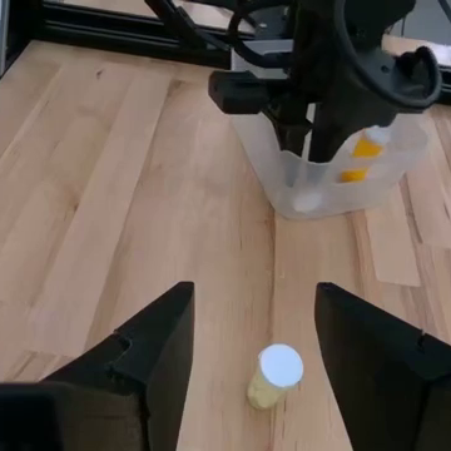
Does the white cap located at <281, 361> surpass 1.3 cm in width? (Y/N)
Y
